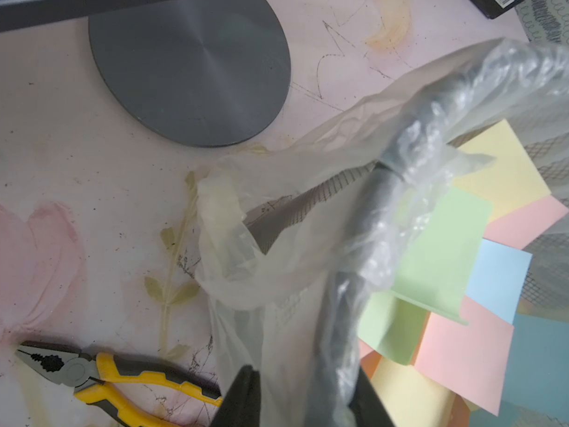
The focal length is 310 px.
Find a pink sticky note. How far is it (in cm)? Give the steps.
Location: (461, 354)
Endpoints: (450, 389), (491, 313)
Size in the image = √((491 - 450)² + (389 - 313)²) = 86 px
True size ≈ 5.0 cm
Depth = focal length · true size / size in the image = 310 · 5.0 / 86 = 18.0 cm
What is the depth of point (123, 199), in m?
0.286
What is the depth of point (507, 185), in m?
0.175
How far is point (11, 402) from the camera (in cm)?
23.8
